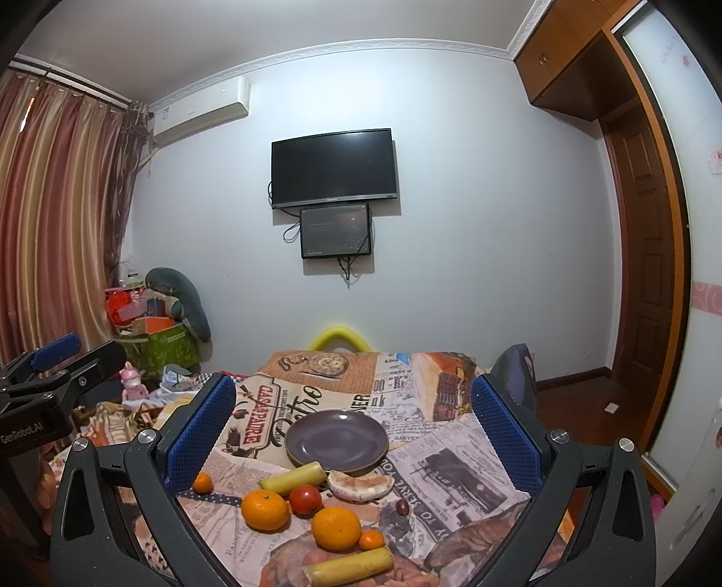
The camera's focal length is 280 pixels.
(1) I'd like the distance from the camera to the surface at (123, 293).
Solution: The distance between the lens and the surface at (123, 293) is 1.44 metres.
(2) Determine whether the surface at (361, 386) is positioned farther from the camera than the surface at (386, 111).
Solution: no
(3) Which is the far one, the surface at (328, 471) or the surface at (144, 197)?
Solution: Between the surface at (328, 471) and the surface at (144, 197), the object deeper in the scene is the surface at (144, 197).
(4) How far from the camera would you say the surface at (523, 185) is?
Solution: From the viewpoint of this photo, the surface at (523, 185) is 1.41 metres away.
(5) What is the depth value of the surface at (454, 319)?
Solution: Seen from the camera, the surface at (454, 319) lies at a depth of 1.57 metres.
